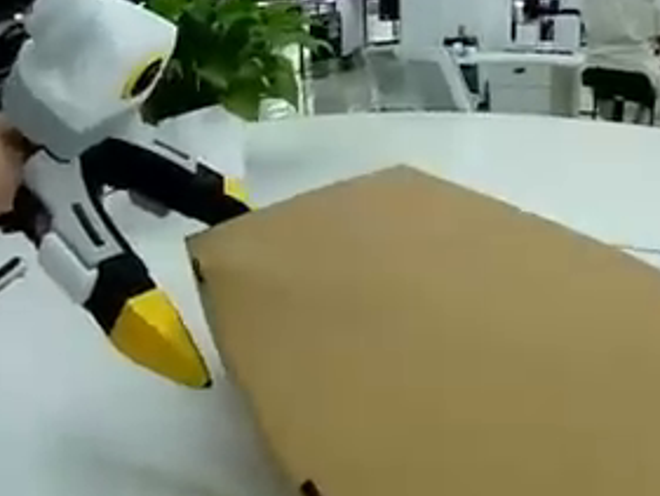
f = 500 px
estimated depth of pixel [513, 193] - 52.3cm
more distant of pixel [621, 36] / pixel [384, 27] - pixel [384, 27]
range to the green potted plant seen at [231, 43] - 65.4cm
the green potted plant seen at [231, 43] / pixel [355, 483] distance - 66.7cm
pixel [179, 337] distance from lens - 20.0cm
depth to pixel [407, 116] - 108.0cm
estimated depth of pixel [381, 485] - 9.9cm
